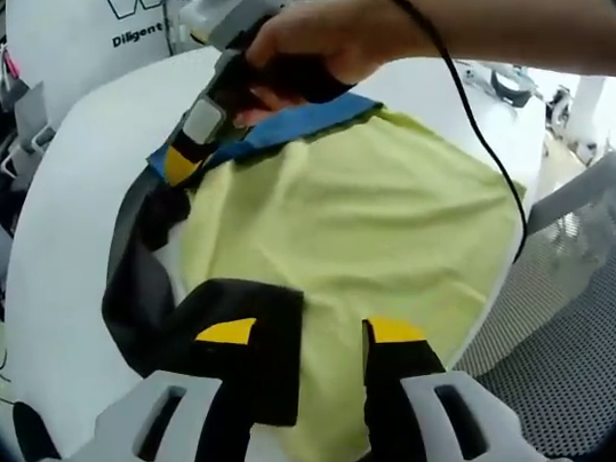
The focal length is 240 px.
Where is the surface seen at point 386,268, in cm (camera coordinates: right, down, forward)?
(5.7, 2.8, 16.9)

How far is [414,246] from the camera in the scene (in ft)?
0.593

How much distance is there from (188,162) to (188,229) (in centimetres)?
5.0

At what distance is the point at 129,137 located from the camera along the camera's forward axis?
0.922ft

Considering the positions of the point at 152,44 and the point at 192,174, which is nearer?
the point at 192,174

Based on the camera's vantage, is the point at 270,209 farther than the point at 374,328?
Yes

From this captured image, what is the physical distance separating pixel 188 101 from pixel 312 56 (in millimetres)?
330

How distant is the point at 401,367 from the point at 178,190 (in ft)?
0.675

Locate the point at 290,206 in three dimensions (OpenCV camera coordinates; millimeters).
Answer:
(-14, -20, 198)

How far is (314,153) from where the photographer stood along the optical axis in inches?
9.70

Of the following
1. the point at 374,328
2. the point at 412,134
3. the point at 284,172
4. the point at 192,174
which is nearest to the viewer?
the point at 374,328

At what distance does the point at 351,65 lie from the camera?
0.416 ft

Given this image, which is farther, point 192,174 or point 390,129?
point 390,129

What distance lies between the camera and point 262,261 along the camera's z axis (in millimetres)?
165

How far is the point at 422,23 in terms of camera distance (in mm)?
94

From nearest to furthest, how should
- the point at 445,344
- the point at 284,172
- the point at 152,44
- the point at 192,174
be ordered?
the point at 445,344 < the point at 192,174 < the point at 284,172 < the point at 152,44

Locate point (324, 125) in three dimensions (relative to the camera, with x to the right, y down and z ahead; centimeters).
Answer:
(2.0, -12.6, 27.1)

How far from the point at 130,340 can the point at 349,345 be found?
0.127 m

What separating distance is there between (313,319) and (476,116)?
0.511m

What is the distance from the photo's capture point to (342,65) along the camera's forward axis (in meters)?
0.128

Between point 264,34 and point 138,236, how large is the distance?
0.158m

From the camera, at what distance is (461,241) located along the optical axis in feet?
0.604

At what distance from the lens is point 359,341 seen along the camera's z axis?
137 millimetres
